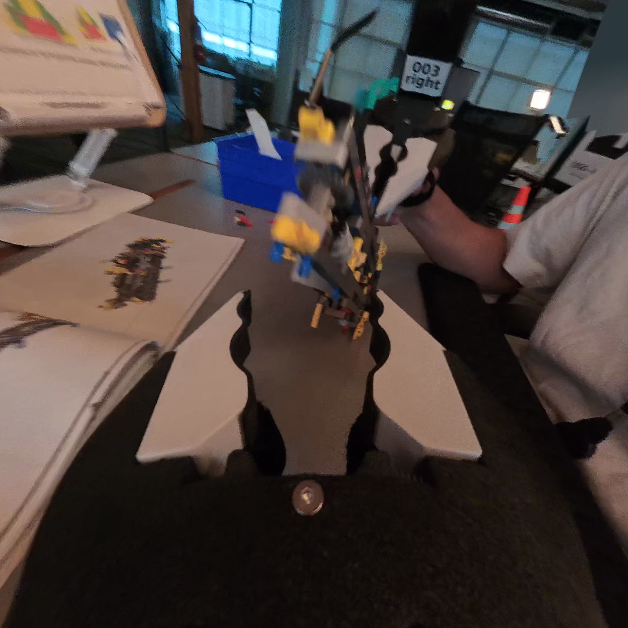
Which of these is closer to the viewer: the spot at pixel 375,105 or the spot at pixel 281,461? The spot at pixel 281,461
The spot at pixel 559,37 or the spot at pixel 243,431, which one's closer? The spot at pixel 243,431
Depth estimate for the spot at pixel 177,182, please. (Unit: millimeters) Approx. 568 millimeters
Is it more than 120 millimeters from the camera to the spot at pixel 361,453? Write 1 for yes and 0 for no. 1
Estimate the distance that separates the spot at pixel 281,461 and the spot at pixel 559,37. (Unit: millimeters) Approx. 7999 millimeters
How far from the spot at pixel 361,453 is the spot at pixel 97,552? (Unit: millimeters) Approx. 193 millimeters
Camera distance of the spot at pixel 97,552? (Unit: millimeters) Approx. 46 millimeters
